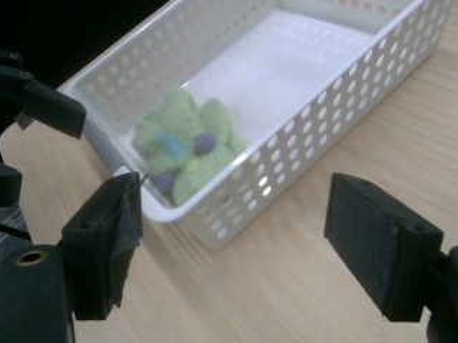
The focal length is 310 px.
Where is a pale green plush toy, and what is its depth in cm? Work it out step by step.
Location: (188, 145)
Opposite edges: (151, 176), (222, 105)
Size in the image = sqrt((222 - 151)^2 + (176 - 105)^2) = 100 px
Physical size ≈ 8.6 cm
Depth = focal length * physical size / size in the image = 310 * 8.6 / 100 = 26.7 cm
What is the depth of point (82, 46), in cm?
94.0
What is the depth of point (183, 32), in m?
0.334
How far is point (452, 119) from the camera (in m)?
0.230
